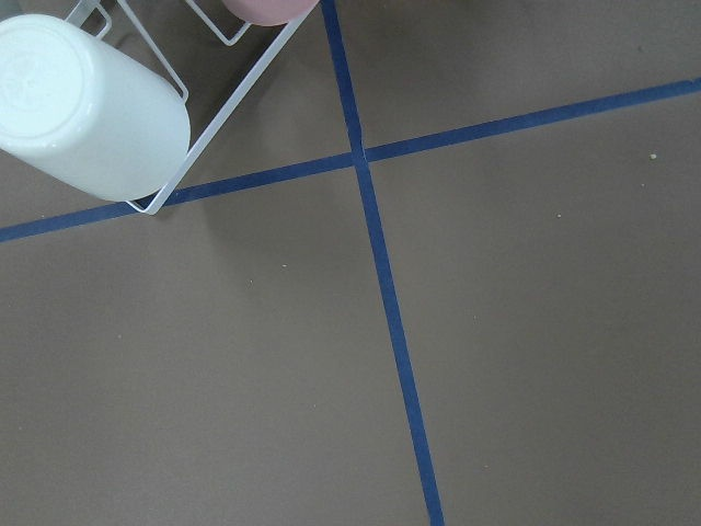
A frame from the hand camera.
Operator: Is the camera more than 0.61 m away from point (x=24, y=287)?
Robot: no
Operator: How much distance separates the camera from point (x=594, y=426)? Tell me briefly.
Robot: Estimated at 0.348 m.
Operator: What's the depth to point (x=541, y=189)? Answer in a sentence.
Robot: Its depth is about 0.353 m.
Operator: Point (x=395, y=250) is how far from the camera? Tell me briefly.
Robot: Roughly 0.356 m from the viewpoint.
